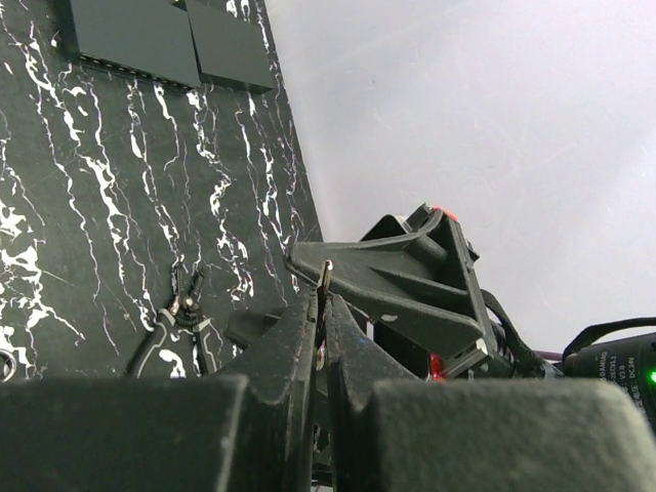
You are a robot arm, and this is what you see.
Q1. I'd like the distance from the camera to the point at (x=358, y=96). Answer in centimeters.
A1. 75.4 cm

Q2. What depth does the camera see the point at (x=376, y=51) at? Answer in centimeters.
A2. 72.4 cm

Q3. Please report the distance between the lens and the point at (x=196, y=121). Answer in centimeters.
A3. 58.4 cm

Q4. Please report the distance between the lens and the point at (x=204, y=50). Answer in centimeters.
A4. 58.4 cm

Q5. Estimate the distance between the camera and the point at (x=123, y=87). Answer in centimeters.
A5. 49.6 cm

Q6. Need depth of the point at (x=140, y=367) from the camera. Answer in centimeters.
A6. 44.8 cm

